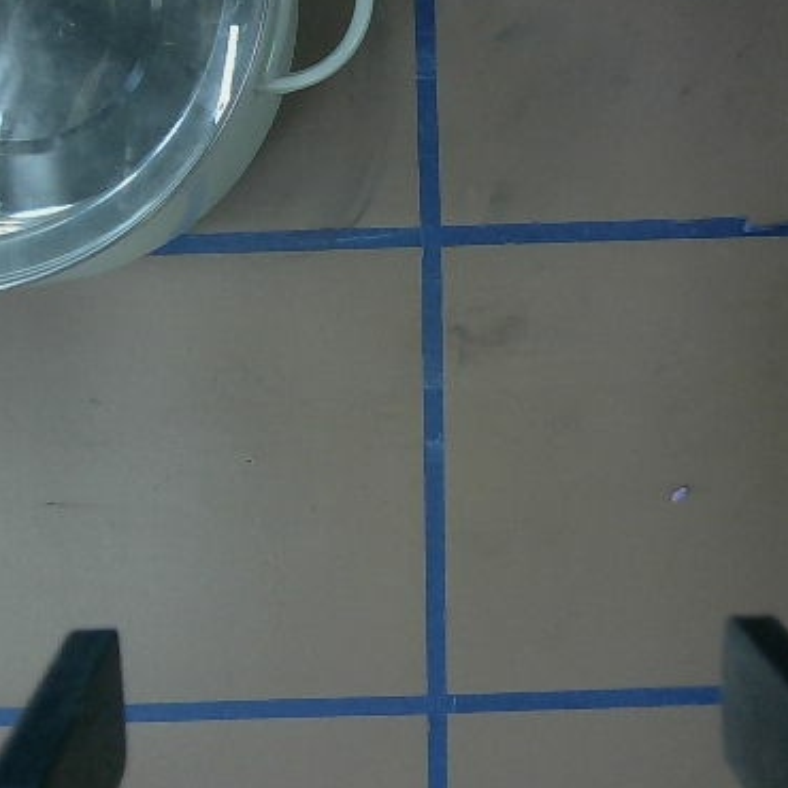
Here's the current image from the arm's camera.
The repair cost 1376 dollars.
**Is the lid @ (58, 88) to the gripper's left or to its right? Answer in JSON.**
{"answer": "left"}

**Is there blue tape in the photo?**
Yes, there is.

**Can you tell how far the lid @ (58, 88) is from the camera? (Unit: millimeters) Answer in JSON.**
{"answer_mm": 377}

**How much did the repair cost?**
The repair cost 1376 dollars.

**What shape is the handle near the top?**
The handle is a curved loop.

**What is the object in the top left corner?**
A pot with a clear lid.

